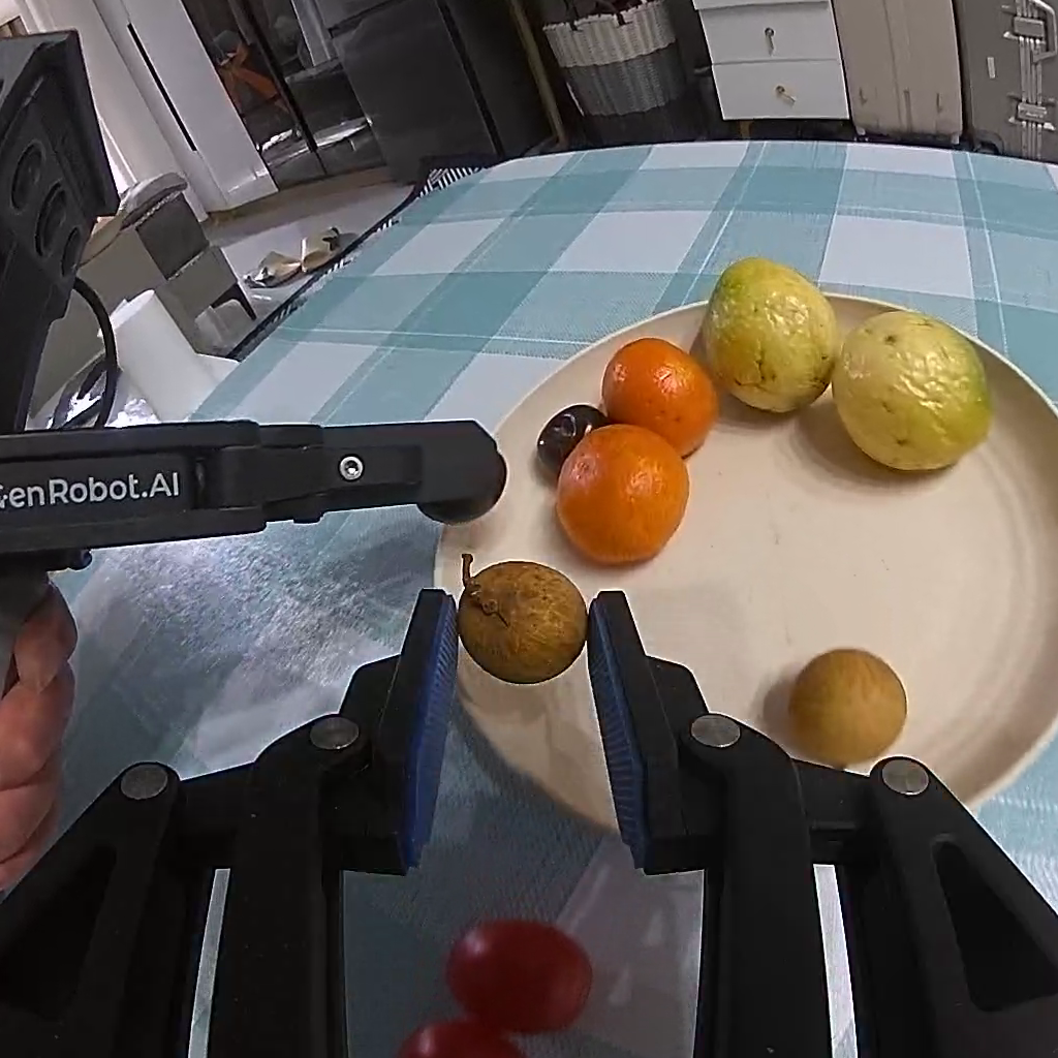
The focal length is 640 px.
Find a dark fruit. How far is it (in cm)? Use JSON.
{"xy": [572, 422], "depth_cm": 21.4}
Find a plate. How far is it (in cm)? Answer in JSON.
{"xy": [974, 571], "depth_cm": 15.1}
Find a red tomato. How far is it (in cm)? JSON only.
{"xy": [521, 976], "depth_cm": 10.3}
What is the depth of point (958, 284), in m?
0.24
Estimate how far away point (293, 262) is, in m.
2.07
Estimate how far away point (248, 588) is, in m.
0.25
